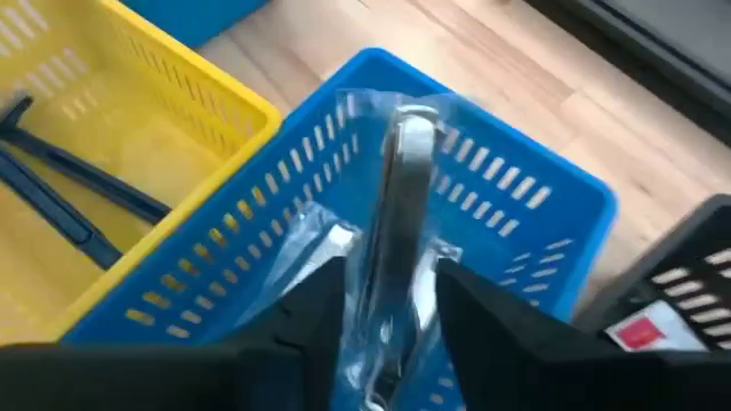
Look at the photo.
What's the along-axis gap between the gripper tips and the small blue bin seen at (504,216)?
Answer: 57 millimeters
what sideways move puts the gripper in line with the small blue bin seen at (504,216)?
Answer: 52 millimeters to the right
